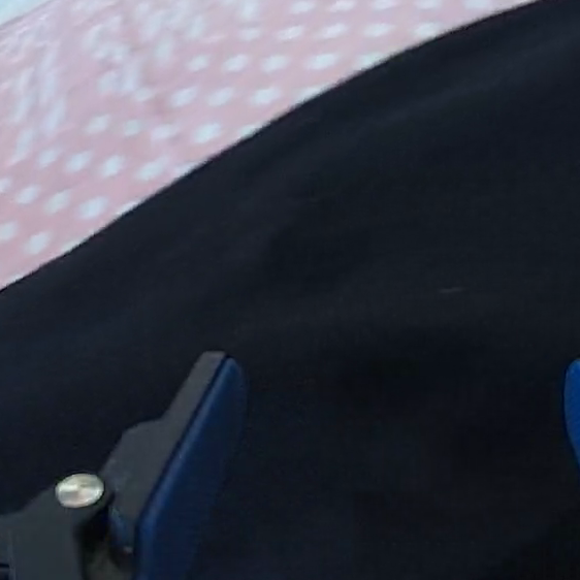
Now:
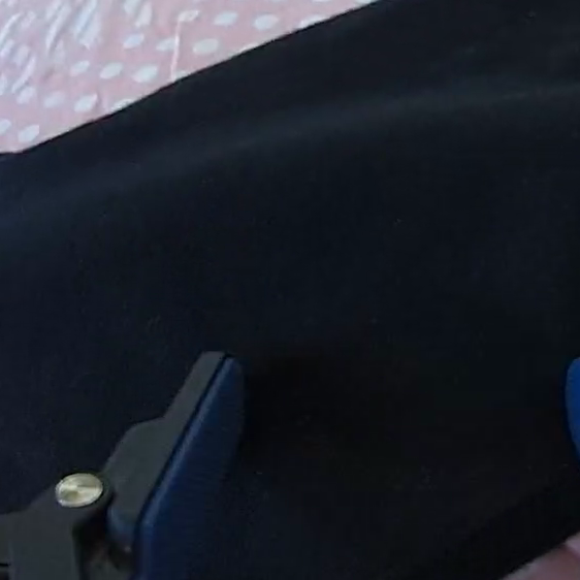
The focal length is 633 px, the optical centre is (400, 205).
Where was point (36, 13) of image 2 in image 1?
out of view
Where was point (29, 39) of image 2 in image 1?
out of view
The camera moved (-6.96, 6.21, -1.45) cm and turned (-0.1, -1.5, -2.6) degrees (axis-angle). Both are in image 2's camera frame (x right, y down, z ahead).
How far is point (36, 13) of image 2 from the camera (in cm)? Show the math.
Match in image 1: out of view, so can't triangulate
Depth ≈ 26.6 cm
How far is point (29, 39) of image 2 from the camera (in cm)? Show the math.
Match in image 1: out of view, so can't triangulate
Depth ≈ 25.1 cm
